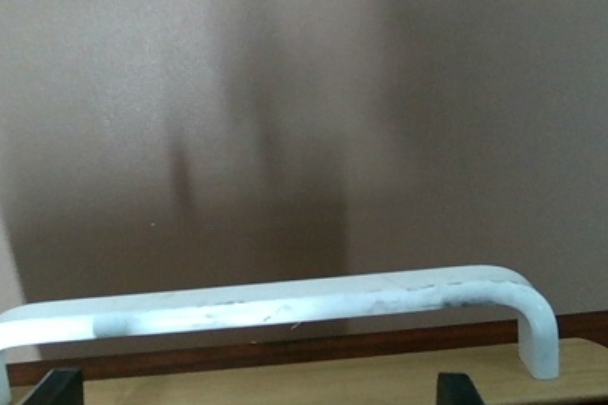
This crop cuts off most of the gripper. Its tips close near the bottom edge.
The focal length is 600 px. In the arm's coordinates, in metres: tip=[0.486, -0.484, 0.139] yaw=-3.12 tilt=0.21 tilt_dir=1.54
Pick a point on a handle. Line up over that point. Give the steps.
Handle: at (262, 310)
Going straight down, the gripper lands at: (279, 200)
Error right in the picture ≈ 0.000 m
Error up in the picture ≈ 0.019 m (measured parallel to the ground, though from here the point appears below the landing spot)
Picture right, in the arm's axes = (cos(yaw), sin(yaw)) = (cos(-3.12), sin(-3.12)) = (-1.000, -0.022)
Picture up, in the arm's axes = (-sin(yaw), cos(yaw)) = (0.022, -1.000)
Move = error right × picture right + error up × picture up = 0.000 × (-1.000, -0.022) + 0.019 × (0.022, -1.000) = (0.000, -0.019) m
Goal = tip + move = (0.486, -0.484) + (0.000, -0.019) = (0.486, -0.503) m
Distance to move = √(0.000² + (-0.019)²) = 0.019 m
Already lined up (within 0.02 m)? 0.019 < 0.02, so yes
